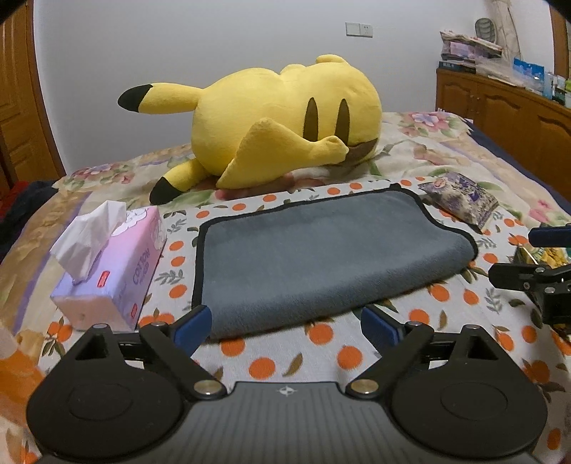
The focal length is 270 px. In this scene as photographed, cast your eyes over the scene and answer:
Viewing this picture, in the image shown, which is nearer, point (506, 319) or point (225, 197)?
point (506, 319)

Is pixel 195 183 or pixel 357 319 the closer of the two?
pixel 357 319

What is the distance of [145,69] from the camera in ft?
3.524

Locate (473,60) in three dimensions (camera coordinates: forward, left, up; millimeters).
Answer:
(1001, -1116, 1128)

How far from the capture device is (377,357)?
0.631ft

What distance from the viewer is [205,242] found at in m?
0.307

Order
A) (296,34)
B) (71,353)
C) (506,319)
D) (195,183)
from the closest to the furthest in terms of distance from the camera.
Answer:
(71,353) < (506,319) < (195,183) < (296,34)

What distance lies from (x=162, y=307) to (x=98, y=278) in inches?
2.94

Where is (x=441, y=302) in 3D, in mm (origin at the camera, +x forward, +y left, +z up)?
(226, -150, -54)

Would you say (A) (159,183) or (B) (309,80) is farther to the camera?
(A) (159,183)

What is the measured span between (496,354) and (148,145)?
67.57 inches

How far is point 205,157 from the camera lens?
17.98 inches

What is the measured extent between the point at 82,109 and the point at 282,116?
5.039 ft

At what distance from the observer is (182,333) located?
0.364 feet

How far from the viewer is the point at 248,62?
3.934ft

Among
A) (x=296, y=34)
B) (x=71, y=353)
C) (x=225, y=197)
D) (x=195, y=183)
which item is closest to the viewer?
(x=71, y=353)

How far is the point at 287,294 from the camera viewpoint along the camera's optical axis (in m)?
0.225

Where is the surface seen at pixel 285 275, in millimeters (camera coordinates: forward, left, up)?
(249, 3, -27)

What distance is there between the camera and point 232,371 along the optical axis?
7.57 inches

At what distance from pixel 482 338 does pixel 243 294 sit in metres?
0.190

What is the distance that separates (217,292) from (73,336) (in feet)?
0.606

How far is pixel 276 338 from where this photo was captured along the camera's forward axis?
216 mm

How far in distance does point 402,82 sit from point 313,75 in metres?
1.385
